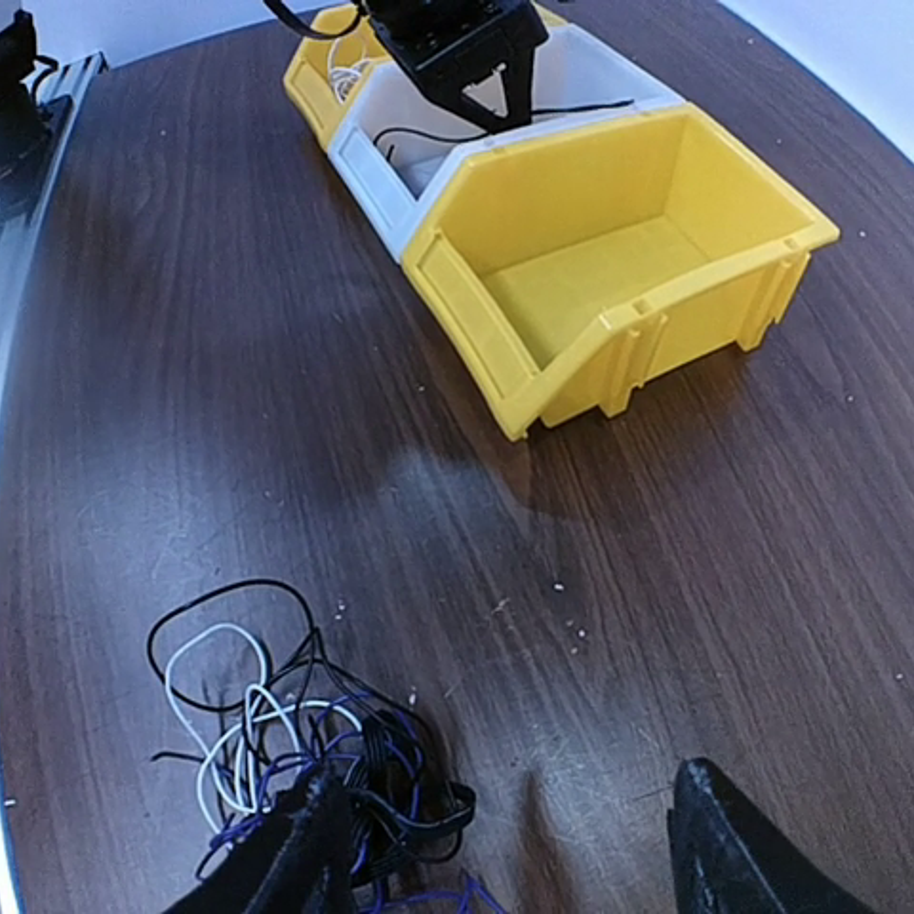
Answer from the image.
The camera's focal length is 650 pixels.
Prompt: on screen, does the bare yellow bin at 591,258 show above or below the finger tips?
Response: above

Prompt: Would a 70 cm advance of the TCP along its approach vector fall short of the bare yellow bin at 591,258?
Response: no

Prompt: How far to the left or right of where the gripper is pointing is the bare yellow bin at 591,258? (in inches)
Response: right: 1.9

